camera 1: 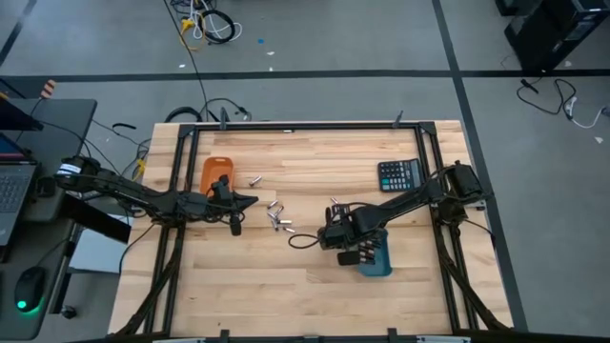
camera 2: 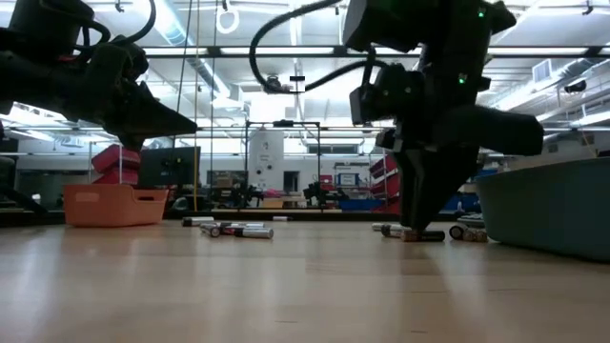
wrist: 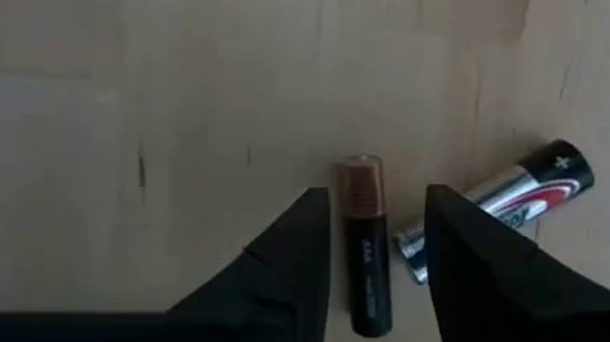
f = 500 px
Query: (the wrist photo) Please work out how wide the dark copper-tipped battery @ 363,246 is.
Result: 10 mm
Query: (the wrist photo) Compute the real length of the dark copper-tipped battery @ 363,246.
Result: 45 mm
